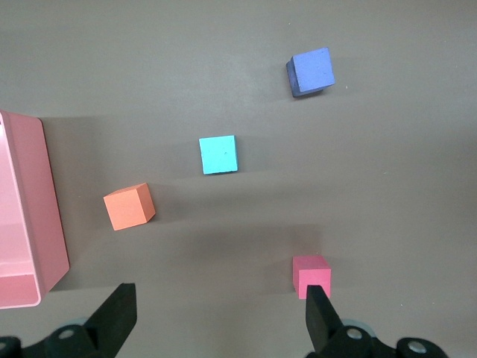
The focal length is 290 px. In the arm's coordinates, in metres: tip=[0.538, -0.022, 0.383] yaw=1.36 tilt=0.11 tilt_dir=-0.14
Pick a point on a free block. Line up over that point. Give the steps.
Free block: at (311, 270)
Going straight down, the gripper lands at: (233, 175)
Error right in the image ≈ 0.138 m
Error up in the image ≈ -0.168 m
Image right, in the arm's axes = (cos(yaw), sin(yaw)) = (cos(1.36), sin(1.36)) = (0.209, 0.978)
Image up, in the arm's axes = (-sin(yaw), cos(yaw)) = (-0.978, 0.209)
Move = error right * image right + error up * image up = 0.138 * (0.209, 0.978) + (-0.168) * (-0.978, 0.209) = (0.193, 0.100) m
Goal = tip + move = (0.538, -0.022) + (0.193, 0.100) = (0.731, 0.078) m
Distance to move = sqrt(0.193^2 + 0.100^2) = 0.217 m
Lined up before the move (within 0.02 m)? 0.217 >= 0.02, so no
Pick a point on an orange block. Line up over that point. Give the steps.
Orange block: at (130, 205)
Going straight down, the gripper lands at: (233, 175)
Error right in the image ≈ -0.176 m
Error up in the image ≈ -0.037 m
Image right, in the arm's axes = (cos(yaw), sin(yaw)) = (cos(1.36), sin(1.36)) = (0.209, 0.978)
Image up, in the arm's axes = (-sin(yaw), cos(yaw)) = (-0.978, 0.209)
Move = error right * image right + error up * image up = -0.176 * (0.209, 0.978) + (-0.037) * (-0.978, 0.209) = (-0.001, -0.180) m
Goal = tip + move = (0.538, -0.022) + (-0.001, -0.180) = (0.537, -0.202) m
Distance to move = sqrt((-0.001)^2 + (-0.180)^2) = 0.180 m
Lined up before the move (within 0.02 m)? 0.180 >= 0.02, so no
